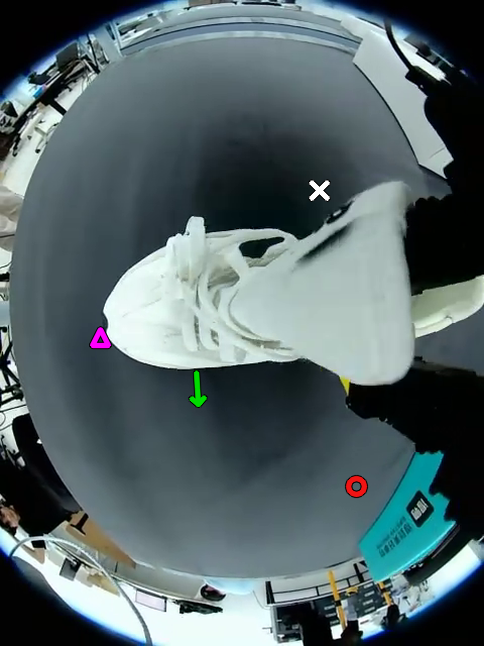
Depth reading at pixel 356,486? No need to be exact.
around 9 in
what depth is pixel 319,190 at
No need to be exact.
around 7 in
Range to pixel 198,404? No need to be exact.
around 8 in
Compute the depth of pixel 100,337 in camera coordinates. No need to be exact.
around 8 in
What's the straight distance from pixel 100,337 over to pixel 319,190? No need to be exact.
around 11 in
